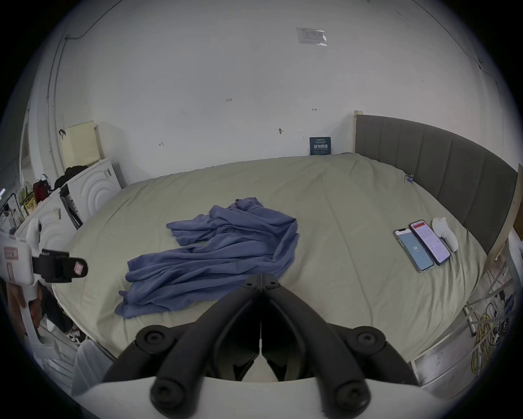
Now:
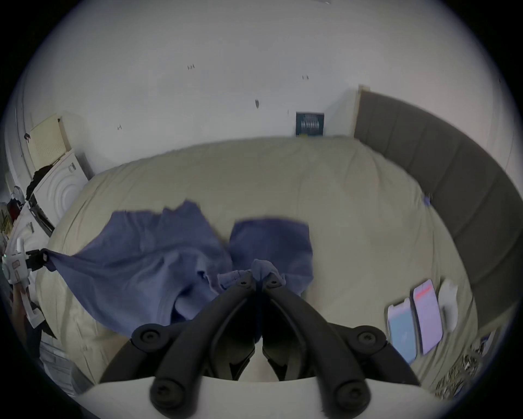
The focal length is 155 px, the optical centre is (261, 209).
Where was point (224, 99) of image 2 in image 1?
[254, 127]
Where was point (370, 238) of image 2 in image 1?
[371, 199]
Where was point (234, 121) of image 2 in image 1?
[261, 145]
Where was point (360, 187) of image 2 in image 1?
[361, 177]
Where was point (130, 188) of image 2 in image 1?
[184, 188]
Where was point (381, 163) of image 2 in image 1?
[376, 164]
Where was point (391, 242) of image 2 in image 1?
[387, 201]
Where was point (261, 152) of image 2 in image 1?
[289, 164]
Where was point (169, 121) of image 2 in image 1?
[207, 143]
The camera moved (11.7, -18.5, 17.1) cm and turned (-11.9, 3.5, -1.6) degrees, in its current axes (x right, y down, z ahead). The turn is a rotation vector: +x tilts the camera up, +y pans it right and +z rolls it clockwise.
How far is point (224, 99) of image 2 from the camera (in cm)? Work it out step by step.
In image 1: (254, 127)
Lens distortion: too large to triangulate
Depth ≈ 71.0 cm
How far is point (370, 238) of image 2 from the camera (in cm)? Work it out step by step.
In image 1: (371, 199)
Lens distortion: too large to triangulate
Depth ≈ 29.0 cm
